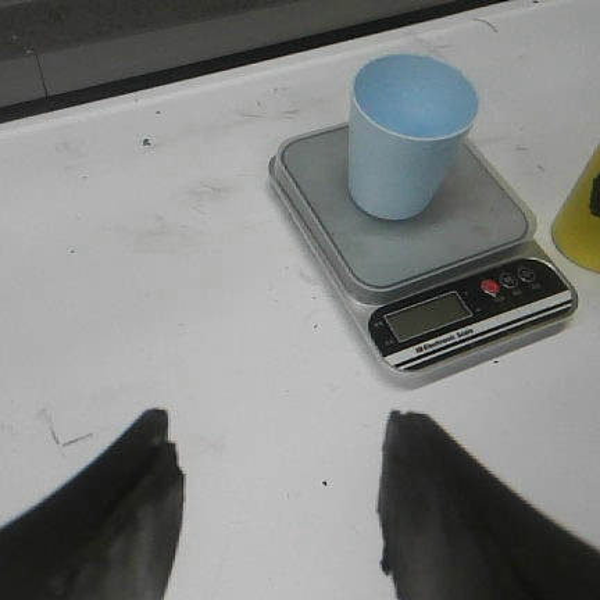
- For my lab report, what is the width of the cup?
- 67 mm
- How long does the cup measure from end to end?
- 98 mm
- Give an estimate of the distance between the scale at (447, 288) and the cup at (414, 103).
- 119 mm
- Please tell me the depth of the cup as seen from the camera.
- 432 mm
- How far is the scale from where the picture was taken?
- 442 mm
